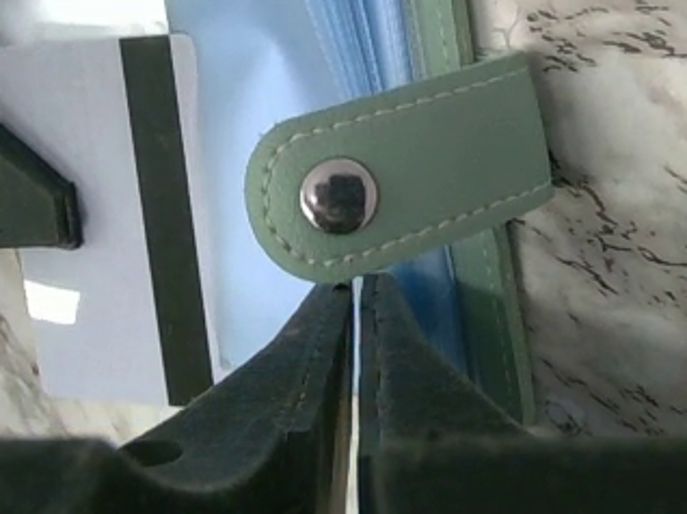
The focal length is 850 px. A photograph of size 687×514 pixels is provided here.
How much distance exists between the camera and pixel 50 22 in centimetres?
20.6

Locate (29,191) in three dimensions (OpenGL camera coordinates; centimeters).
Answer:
(-7.0, 1.5, -19.2)

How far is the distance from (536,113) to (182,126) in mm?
88

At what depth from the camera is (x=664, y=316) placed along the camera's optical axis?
11.8 cm

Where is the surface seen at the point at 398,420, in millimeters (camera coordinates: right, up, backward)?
(6, -16, -85)

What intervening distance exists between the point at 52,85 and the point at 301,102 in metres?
0.074

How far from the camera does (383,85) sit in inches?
5.40

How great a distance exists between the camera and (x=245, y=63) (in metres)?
0.156

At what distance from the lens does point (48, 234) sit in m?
0.193

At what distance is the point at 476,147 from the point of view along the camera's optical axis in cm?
11.5

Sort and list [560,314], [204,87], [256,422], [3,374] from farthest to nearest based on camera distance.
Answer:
[3,374], [204,87], [560,314], [256,422]

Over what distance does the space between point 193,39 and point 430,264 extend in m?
0.070

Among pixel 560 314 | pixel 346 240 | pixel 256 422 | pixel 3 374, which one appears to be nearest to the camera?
pixel 256 422

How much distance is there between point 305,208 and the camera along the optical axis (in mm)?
108

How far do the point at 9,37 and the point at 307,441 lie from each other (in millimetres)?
174

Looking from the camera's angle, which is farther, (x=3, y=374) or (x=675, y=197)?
(x=3, y=374)

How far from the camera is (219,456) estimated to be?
0.076m

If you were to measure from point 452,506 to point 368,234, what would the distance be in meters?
0.078

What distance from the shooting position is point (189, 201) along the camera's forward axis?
186 millimetres

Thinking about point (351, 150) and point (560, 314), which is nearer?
point (351, 150)

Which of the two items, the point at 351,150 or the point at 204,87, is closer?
the point at 351,150

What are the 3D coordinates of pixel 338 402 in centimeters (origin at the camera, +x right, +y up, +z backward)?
(0.0, -1.5, -9.2)
